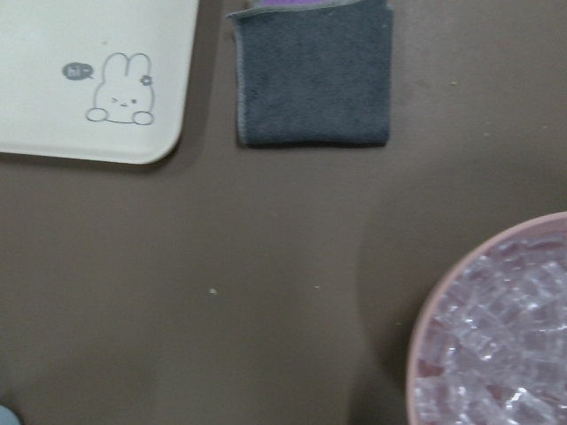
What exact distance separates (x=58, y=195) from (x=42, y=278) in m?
0.072

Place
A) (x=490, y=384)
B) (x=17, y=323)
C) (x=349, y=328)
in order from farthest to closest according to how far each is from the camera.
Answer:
(x=17, y=323), (x=349, y=328), (x=490, y=384)

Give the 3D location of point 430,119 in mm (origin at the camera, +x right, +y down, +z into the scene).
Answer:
(119, -75, 335)

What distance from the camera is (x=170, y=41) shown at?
14.03 inches

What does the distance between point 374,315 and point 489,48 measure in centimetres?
23.8

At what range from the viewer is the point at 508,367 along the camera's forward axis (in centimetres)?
26.7

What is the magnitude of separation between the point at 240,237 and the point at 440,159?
17.5 cm

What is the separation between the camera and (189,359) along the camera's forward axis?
33.2cm

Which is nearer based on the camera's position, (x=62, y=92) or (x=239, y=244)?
(x=239, y=244)

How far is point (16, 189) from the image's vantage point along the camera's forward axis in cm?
35.7

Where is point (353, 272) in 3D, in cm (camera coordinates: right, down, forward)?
(5.6, 4.9, 32.9)

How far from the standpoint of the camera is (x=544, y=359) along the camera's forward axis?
0.868ft

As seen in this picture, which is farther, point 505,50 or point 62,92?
point 62,92

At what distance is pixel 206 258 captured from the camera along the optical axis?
339 millimetres

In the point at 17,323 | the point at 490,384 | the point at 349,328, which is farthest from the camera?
the point at 17,323

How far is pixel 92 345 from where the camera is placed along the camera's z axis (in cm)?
33.9

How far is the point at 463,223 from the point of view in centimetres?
32.5

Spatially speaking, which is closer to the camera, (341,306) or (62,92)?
(341,306)

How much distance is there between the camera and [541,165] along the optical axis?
1.065 feet

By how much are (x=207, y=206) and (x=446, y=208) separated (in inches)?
7.66

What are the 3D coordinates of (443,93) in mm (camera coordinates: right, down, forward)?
(130, -97, 336)

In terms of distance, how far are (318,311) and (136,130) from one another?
21.5cm

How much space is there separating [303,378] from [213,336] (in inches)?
3.10
